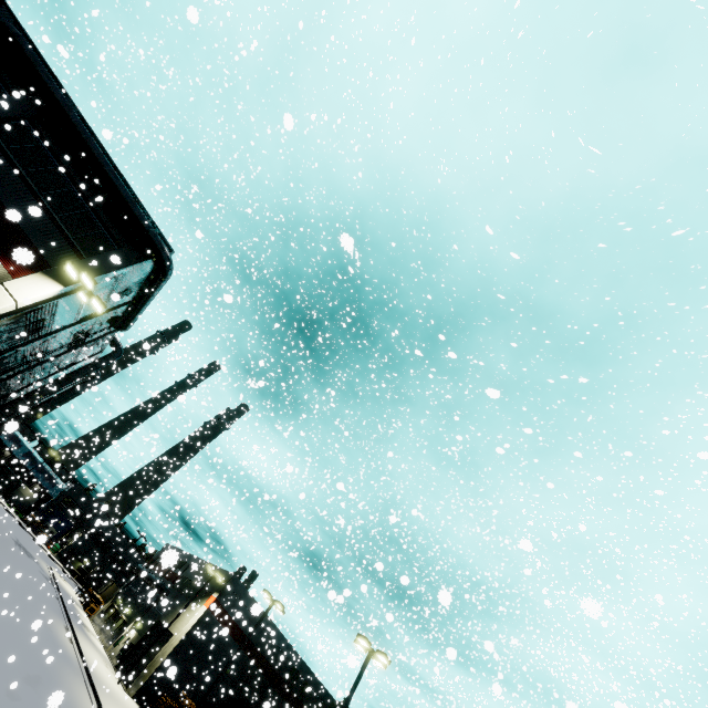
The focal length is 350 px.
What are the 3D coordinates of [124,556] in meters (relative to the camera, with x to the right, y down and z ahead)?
(-51.43, 45.48, 79.31)

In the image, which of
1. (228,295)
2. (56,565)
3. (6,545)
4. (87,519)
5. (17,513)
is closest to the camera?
(228,295)

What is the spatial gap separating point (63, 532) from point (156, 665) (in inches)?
2448

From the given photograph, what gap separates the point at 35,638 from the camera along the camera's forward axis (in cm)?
682

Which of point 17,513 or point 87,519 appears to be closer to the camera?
point 17,513

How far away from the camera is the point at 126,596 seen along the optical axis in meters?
44.7

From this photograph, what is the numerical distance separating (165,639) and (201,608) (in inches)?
169

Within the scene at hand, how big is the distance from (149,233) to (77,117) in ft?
20.7

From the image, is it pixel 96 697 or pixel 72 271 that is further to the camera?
pixel 96 697

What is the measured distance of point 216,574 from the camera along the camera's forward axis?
3512 cm

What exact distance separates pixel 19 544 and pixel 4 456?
4657cm

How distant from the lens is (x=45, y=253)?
53.6 ft

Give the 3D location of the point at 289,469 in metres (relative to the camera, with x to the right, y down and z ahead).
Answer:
(-1.36, 2.43, 7.43)

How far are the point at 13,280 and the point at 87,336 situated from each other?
533 inches

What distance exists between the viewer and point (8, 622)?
18891mm

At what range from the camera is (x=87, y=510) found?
7700 cm

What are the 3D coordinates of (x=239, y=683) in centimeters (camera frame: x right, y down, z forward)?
(-1107, 3181, 3422)

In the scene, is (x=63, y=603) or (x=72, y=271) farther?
(x=63, y=603)

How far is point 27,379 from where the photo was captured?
1208 inches

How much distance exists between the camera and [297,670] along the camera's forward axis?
38125 mm

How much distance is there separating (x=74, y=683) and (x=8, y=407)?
21.1m

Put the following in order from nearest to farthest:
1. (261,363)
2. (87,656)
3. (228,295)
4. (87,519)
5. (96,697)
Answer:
(228,295) < (261,363) < (96,697) < (87,656) < (87,519)

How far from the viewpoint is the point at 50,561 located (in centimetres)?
5853
